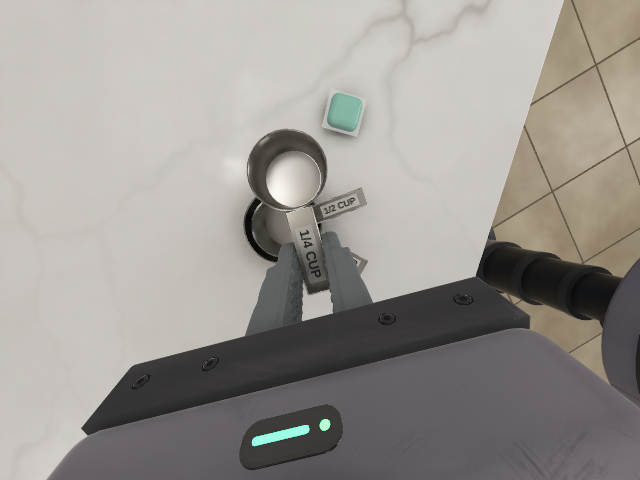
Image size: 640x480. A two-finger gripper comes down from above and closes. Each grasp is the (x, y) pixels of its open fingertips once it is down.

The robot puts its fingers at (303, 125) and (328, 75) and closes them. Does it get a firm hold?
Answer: No

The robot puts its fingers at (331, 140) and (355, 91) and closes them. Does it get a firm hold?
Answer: Yes

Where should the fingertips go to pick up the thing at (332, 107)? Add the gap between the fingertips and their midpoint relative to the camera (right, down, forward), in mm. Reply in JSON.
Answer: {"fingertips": [[317, 105], [369, 125]], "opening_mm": 67, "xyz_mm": [28, -149, 294]}

